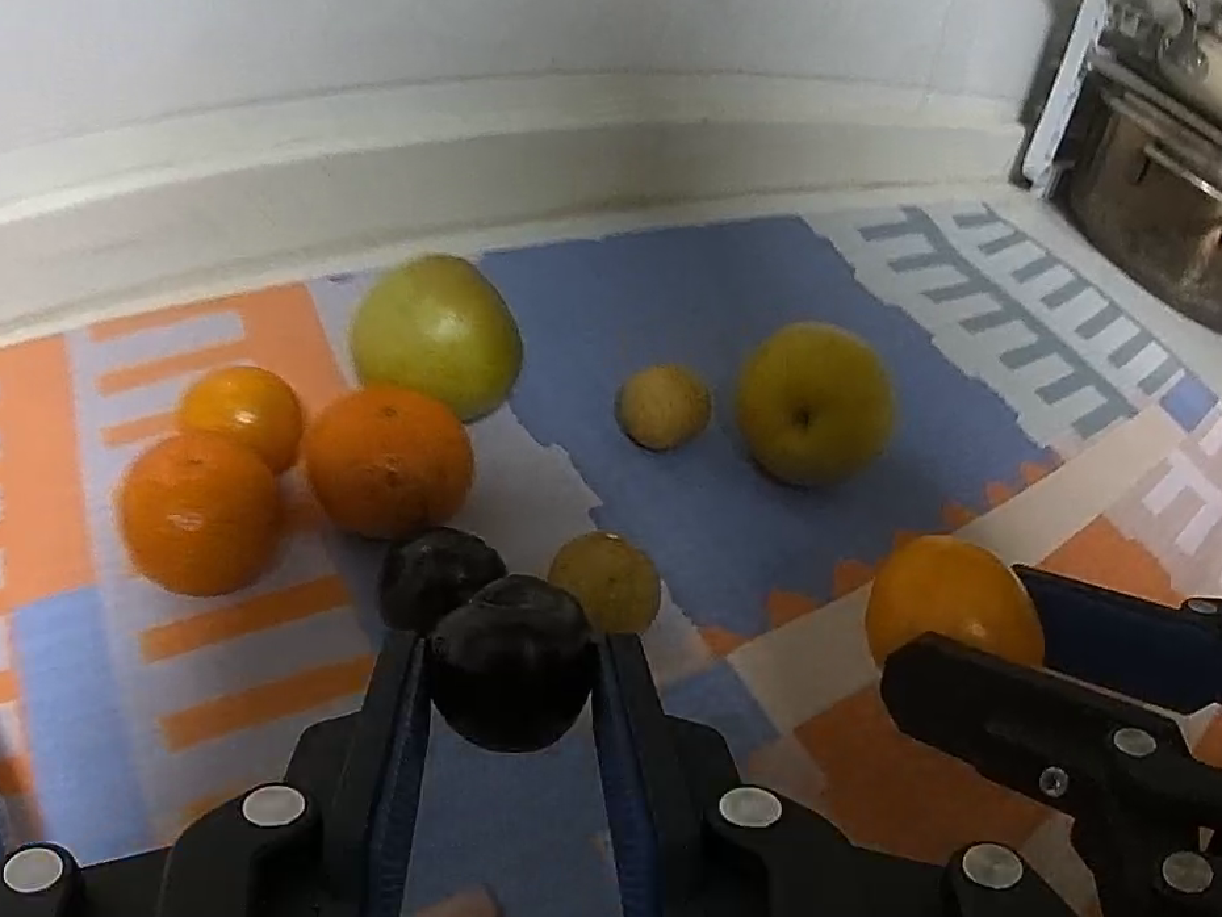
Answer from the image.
> Suppose you tipped the photo onto its side so its top edge faced right. Which of the small yellow fruit near (x=661, y=409) or the dark fruit near (x=507, y=664) would sit nearer the left edge?
the dark fruit
> If the dark fruit near (x=507, y=664) were put where the small yellow fruit near (x=661, y=409) is and the small yellow fruit near (x=661, y=409) where the dark fruit near (x=507, y=664) is, would the small yellow fruit near (x=661, y=409) be moving toward the camera?
yes
